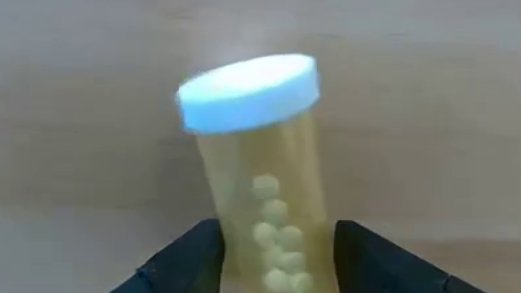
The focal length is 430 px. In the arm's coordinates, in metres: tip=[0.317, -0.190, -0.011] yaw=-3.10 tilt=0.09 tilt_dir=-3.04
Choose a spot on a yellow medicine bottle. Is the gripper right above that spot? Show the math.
Yellow medicine bottle: pixel (268, 222)
Going straight down, the gripper lands at: (285, 240)
Gap right in the picture: about -0.006 m
Gap up in the picture: about 0.010 m
Picture right, in the arm's axes = (cos(yaw), sin(yaw)) = (cos(-3.10), sin(-3.10)) = (-0.999, -0.042)
Picture up, in the arm's axes = (-sin(yaw), cos(yaw)) = (0.042, -0.999)
Move = gap right * picture right + gap up * picture up = -0.006 * (-0.999, -0.042) + 0.010 * (0.042, -0.999) = (0.006, -0.010) m
Target = tip + move = (0.317, -0.190) + (0.006, -0.010) = (0.323, -0.200) m
Distance to move = sqrt(0.006^2 + (-0.010)^2) = 0.012 m
Lined up (within 0.02 m)? 0.012 < 0.02, so yes
